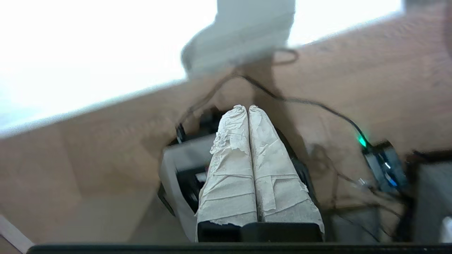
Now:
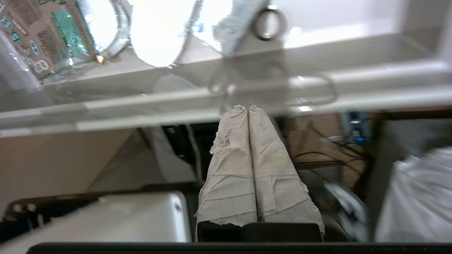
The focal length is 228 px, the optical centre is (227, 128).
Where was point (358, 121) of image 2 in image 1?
[389, 165]
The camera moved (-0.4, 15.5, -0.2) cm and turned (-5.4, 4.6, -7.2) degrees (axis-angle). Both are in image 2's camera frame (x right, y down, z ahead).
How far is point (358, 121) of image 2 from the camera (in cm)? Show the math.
In image 1: (389, 165)
Lens distortion: small
Corrected for the turn = (389, 165) rotated by (5.4, -4.6, 7.2) degrees = (357, 160)
Disparity in y = 160 - 121 = 39 px
Pixels from centre = 160 - 128 = 32 px
Depth = (focal length · move down - pixels from centre · move ahead) / disparity = (228 · 15.5 - 32 · (-0.2)) / 39 = (3534 - (-6.4)) / 39 = 3540.4 / 39 = 90.8 cm
